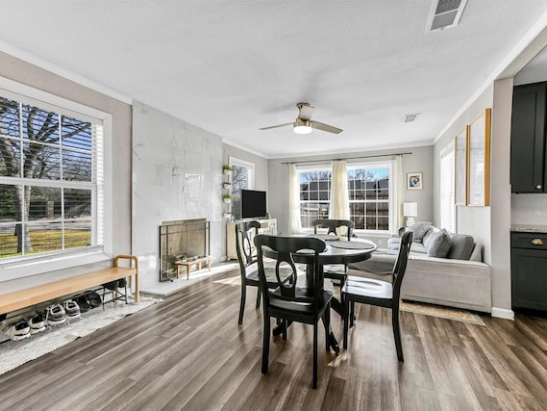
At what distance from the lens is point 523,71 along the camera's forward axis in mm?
2521

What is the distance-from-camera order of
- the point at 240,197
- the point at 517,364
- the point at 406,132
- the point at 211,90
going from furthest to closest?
the point at 240,197
the point at 406,132
the point at 211,90
the point at 517,364

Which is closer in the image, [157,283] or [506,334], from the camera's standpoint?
[506,334]

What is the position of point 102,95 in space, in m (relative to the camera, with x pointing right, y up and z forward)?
(-2.06, 1.33, 3.19)

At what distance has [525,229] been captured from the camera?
267 centimetres

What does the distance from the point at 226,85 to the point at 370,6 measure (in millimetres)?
1777

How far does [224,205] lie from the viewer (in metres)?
5.50

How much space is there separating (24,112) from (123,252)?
1802 millimetres

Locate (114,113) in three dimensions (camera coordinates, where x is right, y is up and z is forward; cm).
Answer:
(-199, 117, 332)

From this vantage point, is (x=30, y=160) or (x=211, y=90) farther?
(x=211, y=90)

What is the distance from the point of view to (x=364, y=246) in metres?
2.31

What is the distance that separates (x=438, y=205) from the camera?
4995 mm

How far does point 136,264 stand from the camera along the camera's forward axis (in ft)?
10.7

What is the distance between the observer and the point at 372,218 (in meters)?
6.20

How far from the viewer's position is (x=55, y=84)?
2.75 metres

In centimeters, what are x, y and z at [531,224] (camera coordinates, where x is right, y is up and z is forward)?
(314, -23, 294)

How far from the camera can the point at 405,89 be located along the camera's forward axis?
3.04 metres

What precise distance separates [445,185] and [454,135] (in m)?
0.99

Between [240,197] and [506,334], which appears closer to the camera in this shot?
[506,334]

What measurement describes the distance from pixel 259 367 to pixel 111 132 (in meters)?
3.16

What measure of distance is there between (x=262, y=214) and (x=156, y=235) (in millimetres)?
3042

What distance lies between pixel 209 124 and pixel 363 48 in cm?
304

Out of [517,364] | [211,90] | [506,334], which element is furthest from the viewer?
[211,90]
